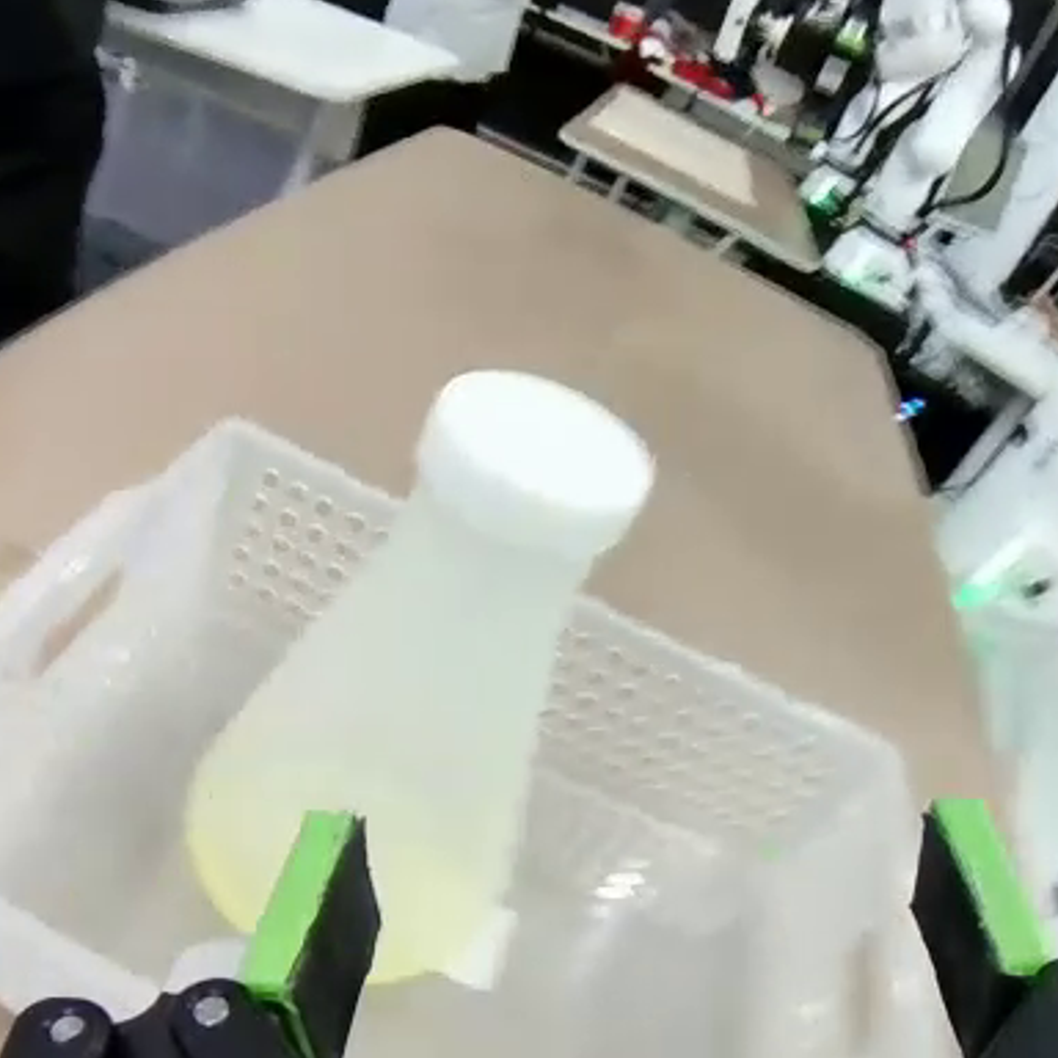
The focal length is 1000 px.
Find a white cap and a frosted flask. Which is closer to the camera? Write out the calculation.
White cap: at (527, 458), depth ≈ 20.9 cm
Frosted flask: at (398, 712), depth ≈ 23.5 cm
Compare the depths: 20.9 < 23.5
Closer to the camera: white cap
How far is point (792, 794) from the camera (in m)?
0.384
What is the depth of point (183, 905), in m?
0.263
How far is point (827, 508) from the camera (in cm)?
72.4
